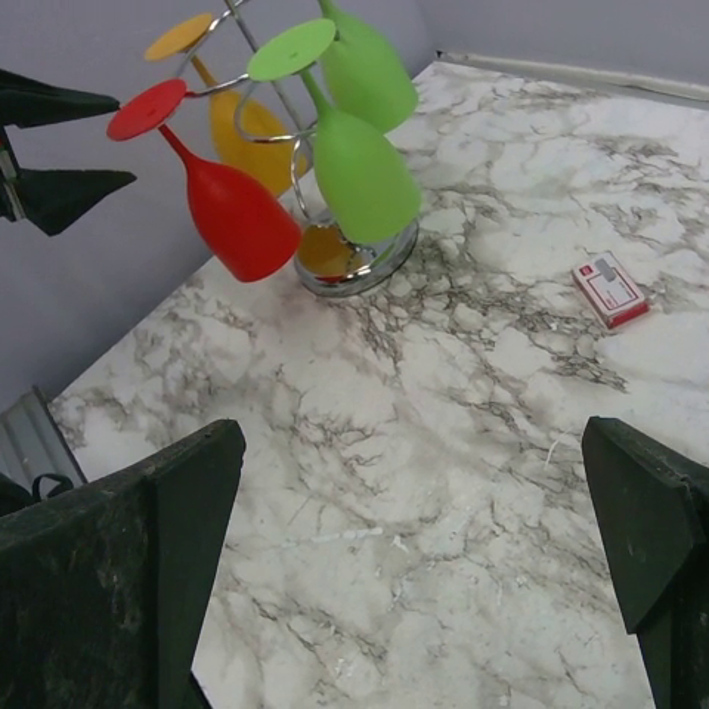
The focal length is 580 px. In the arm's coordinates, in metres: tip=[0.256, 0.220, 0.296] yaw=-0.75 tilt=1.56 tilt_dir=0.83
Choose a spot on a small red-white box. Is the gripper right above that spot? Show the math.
Small red-white box: pixel (604, 281)
Spot straight below the gripper: (571, 653)
Offset right in the picture: about 0.075 m
Offset up in the picture: about 0.280 m
Picture right, in the arm's axes = (cos(yaw), sin(yaw)) = (cos(-0.75), sin(-0.75)) = (0.732, -0.682)
Picture up, in the arm's axes = (-sin(yaw), cos(yaw)) = (0.682, 0.732)
Move = offset right * picture right + offset up * picture up = 0.075 * (0.732, -0.682) + 0.280 * (0.682, 0.732) = (0.246, 0.154) m
Goal = tip + move = (0.256, 0.220) + (0.246, 0.154) = (0.502, 0.374) m
Length of the move = sqrt(0.246^2 + 0.154^2) = 0.290 m
Lined up (within 0.02 m)? 0.290 >= 0.02, so no
